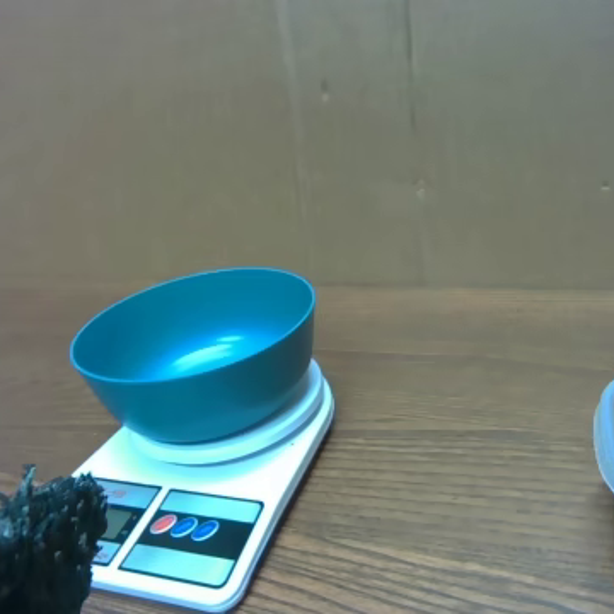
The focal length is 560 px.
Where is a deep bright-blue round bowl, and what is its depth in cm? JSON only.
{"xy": [193, 355], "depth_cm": 45.4}
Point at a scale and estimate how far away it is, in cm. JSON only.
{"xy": [200, 497], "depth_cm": 34.0}
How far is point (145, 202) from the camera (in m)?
0.729
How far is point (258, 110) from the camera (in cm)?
62.9
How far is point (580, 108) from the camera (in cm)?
53.0
